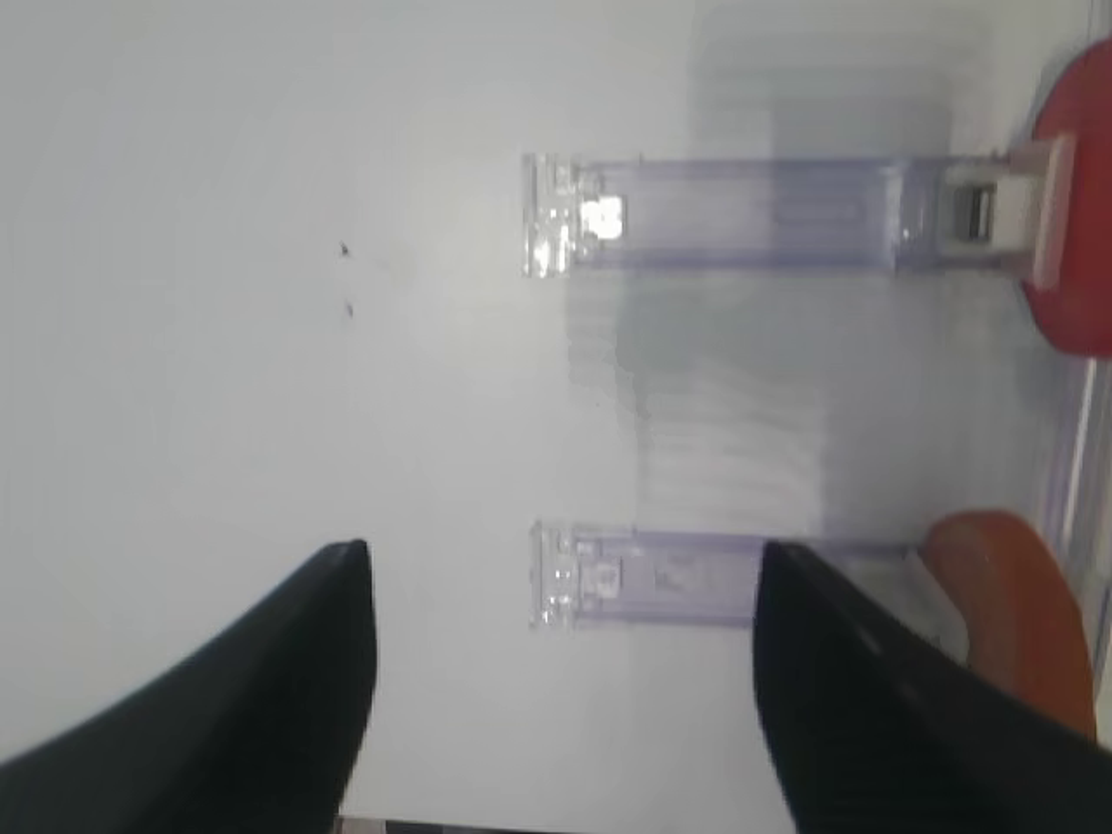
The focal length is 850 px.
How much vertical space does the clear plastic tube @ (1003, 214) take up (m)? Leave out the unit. 0.048
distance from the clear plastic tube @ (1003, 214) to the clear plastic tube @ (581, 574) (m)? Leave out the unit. 0.175
